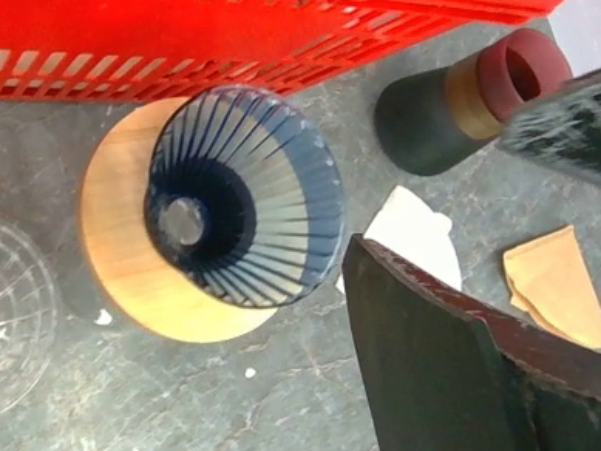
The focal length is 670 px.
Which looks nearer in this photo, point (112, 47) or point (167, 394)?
point (112, 47)

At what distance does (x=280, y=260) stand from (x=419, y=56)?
39.5 cm

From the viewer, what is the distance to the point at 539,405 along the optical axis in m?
0.079

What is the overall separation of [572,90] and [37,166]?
1.106ft

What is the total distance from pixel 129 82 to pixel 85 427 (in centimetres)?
21.9

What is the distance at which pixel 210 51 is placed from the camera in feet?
1.206

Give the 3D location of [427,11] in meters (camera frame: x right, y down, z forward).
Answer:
(0.058, -0.101, 0.321)

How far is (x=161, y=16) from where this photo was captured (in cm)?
30.3

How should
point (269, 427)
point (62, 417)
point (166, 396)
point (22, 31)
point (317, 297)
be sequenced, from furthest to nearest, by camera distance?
point (317, 297), point (269, 427), point (166, 396), point (62, 417), point (22, 31)

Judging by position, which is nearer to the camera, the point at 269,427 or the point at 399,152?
the point at 269,427

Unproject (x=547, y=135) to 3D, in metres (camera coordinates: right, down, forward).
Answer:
(0.066, -0.025, 0.196)

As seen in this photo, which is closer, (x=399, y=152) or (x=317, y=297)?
(x=317, y=297)

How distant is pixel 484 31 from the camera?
0.703 m

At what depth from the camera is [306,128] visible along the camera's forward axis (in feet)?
1.002

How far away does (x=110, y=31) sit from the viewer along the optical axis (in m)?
0.314

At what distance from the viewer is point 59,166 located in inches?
16.93

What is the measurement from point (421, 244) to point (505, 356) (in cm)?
50.1

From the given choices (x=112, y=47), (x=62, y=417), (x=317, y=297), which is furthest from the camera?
(x=317, y=297)

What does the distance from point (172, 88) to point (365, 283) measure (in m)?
0.331

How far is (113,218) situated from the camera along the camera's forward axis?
0.296 metres

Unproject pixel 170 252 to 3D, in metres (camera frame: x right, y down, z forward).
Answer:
(-0.061, 0.013, 0.306)

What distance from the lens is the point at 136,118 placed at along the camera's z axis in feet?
1.022

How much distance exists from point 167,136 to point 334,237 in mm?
86
